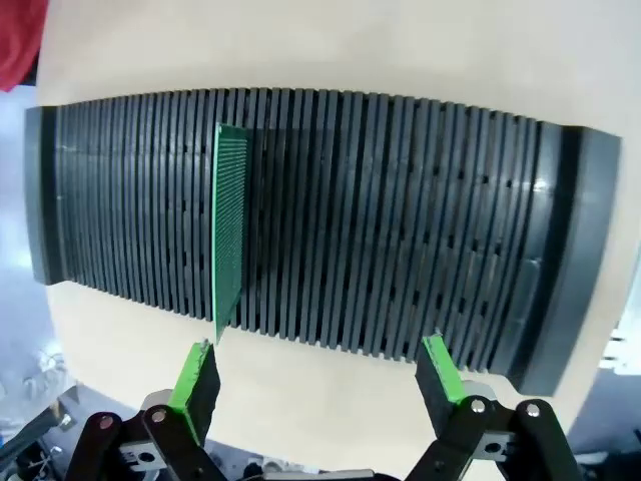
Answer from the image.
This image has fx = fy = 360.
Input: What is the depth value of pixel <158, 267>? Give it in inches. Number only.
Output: 10.7
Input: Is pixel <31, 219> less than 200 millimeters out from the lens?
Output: Nope.
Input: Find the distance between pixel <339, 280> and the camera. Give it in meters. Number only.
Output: 0.242
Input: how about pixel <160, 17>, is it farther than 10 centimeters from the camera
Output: Yep.
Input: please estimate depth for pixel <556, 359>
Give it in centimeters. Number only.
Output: 19.7
